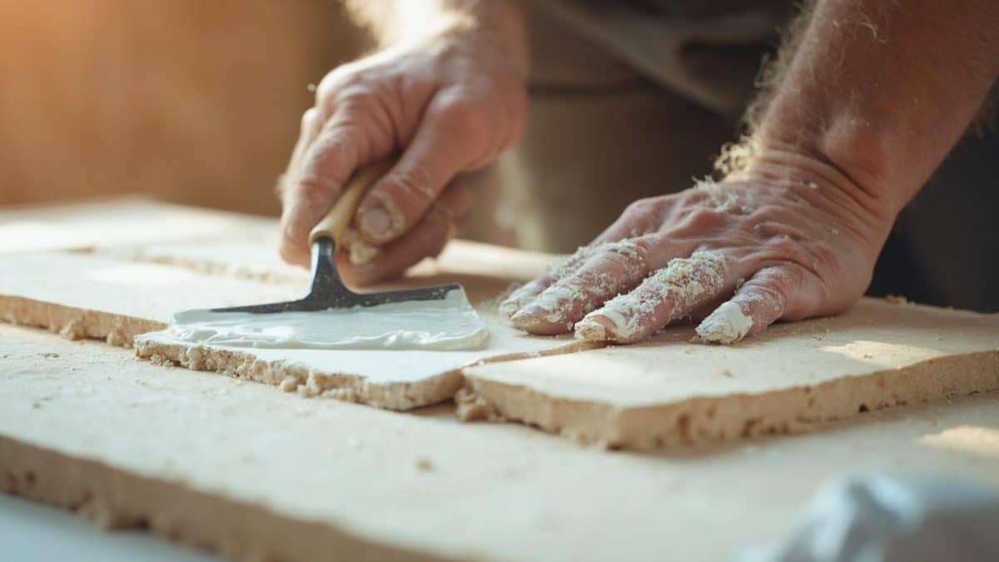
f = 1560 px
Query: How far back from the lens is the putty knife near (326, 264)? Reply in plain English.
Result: The distance between the lens and the putty knife near (326, 264) is 27.0 in.
